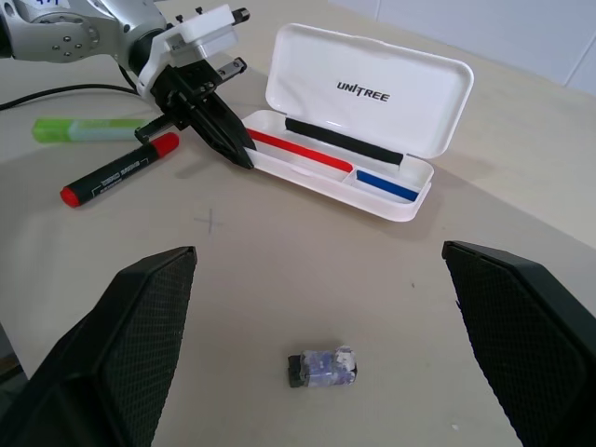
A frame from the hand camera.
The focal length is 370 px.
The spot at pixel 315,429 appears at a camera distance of 20 cm.
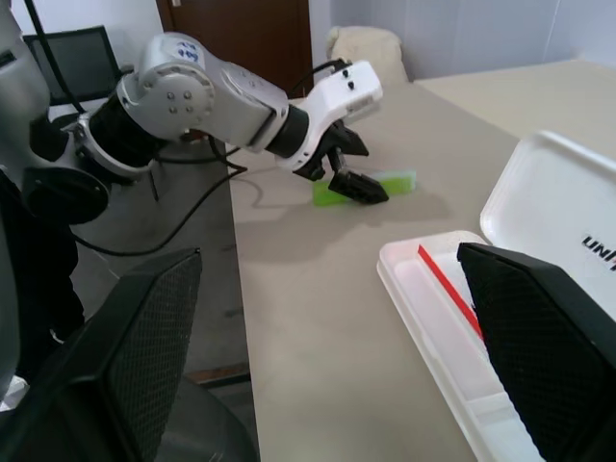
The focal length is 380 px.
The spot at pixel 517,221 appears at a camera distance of 27 cm.
